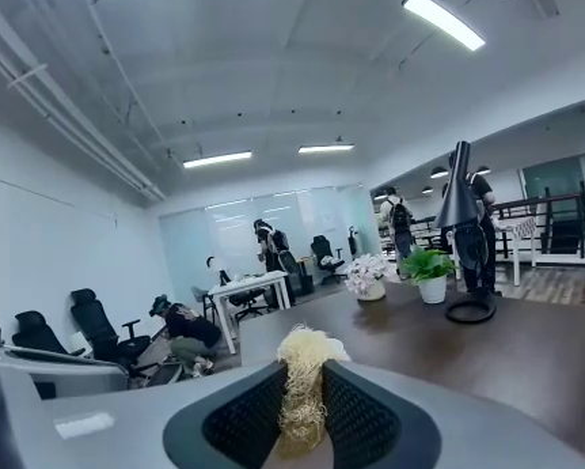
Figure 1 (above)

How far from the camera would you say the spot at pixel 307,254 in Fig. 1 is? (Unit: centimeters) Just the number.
469
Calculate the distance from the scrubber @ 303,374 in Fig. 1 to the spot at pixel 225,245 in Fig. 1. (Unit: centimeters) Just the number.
448
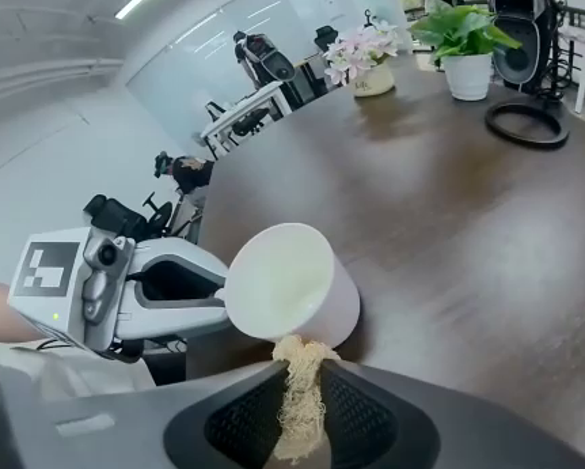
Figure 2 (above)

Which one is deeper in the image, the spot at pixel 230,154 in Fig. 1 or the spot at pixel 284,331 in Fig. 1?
spot at pixel 230,154 in Fig. 1
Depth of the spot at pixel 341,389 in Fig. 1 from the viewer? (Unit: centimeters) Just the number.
7
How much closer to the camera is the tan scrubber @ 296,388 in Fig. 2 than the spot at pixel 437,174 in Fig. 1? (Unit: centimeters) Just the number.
403
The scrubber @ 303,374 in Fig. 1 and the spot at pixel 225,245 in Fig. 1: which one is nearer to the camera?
scrubber @ 303,374 in Fig. 1
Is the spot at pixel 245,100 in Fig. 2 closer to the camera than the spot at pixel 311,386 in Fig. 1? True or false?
false
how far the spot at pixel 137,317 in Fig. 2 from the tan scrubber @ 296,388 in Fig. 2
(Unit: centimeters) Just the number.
13
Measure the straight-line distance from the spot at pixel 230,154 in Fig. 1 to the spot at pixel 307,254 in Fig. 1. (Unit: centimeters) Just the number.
265
